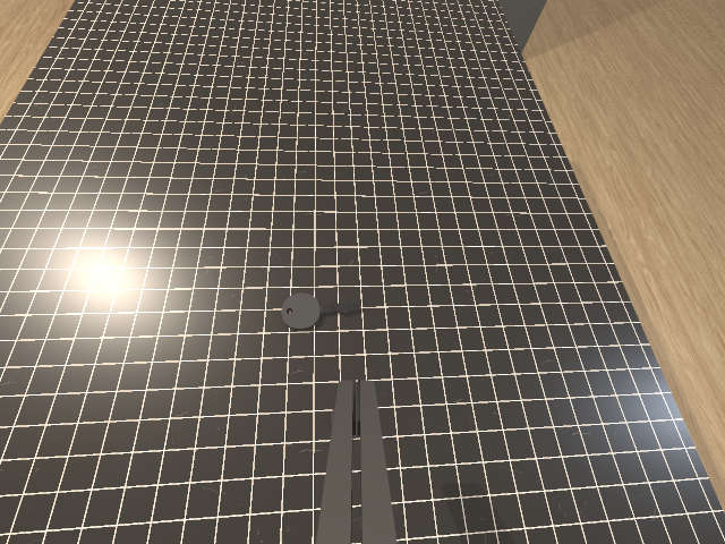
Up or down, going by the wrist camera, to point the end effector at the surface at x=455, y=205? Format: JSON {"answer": "up"}
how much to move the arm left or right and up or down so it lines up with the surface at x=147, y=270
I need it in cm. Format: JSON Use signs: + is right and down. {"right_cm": -14.4, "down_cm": -0.5}
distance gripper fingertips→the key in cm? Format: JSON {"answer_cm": 9.1}
